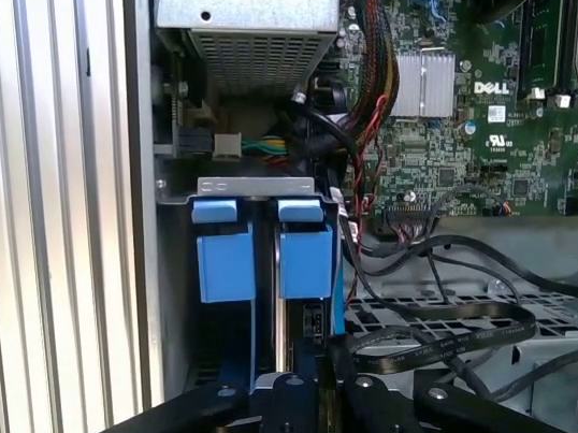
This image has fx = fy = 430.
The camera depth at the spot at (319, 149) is 24.0 centimetres.
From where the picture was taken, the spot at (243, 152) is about 22.2 centimetres away.
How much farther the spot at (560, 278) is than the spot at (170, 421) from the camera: 25.6 centimetres.
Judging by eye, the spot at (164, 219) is 15.8 centimetres from the camera.
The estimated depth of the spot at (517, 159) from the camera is 31.7 centimetres.
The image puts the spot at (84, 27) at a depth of 29.2 centimetres.
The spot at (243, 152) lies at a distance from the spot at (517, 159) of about 21.6 centimetres.
